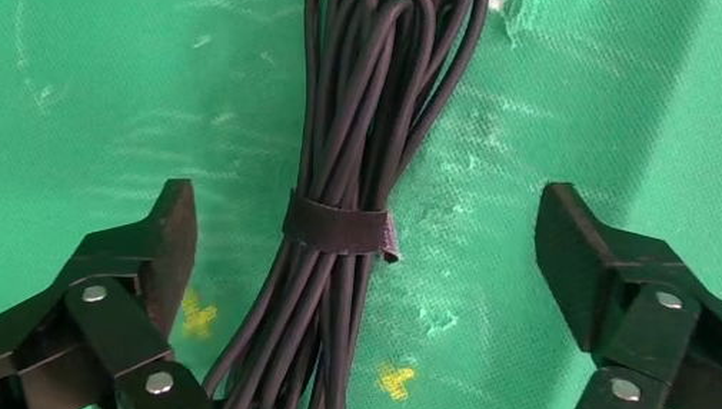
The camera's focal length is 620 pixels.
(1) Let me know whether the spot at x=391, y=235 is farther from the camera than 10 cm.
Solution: Yep.
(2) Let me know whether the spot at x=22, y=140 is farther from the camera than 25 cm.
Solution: Nope.
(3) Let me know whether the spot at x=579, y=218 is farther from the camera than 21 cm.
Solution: Nope.
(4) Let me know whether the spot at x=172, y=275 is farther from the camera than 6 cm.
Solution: Yep.
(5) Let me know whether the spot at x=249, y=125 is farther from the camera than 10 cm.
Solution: Yep.
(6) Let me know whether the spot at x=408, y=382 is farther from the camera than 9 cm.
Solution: Yep.
